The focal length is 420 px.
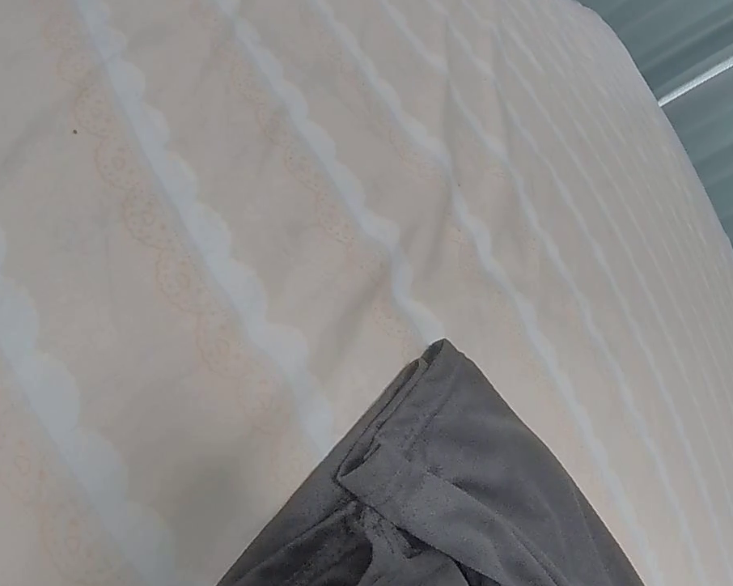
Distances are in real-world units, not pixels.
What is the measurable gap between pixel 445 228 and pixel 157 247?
0.153 meters

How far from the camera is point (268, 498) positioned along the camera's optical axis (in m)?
0.137

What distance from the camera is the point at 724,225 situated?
1.164 metres

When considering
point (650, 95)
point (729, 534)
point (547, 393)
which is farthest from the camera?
point (650, 95)

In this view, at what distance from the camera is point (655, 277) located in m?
0.426

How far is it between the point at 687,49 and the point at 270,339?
1.605m

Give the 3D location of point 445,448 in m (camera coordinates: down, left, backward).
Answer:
(0.065, -0.033, -0.167)

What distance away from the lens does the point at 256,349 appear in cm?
16.0

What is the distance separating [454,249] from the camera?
242 millimetres

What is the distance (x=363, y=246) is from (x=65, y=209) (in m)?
0.126

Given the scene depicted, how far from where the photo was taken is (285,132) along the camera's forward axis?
0.213m

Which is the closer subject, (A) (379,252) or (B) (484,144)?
(A) (379,252)

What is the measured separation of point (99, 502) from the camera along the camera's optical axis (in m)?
0.111

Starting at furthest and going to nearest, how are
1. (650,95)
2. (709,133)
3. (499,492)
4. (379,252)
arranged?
(709,133)
(650,95)
(379,252)
(499,492)

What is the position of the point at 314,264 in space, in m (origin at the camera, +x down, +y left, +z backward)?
(-0.013, 0.023, -0.189)

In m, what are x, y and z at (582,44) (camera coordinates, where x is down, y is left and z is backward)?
(-0.470, -0.362, -0.672)

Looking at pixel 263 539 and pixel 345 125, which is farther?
pixel 345 125

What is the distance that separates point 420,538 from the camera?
137 millimetres

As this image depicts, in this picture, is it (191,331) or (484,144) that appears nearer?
(191,331)

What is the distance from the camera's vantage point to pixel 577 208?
0.360 m

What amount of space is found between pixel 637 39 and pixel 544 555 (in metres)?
1.618

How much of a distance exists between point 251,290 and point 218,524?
0.290ft

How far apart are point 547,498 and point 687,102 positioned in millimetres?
1531
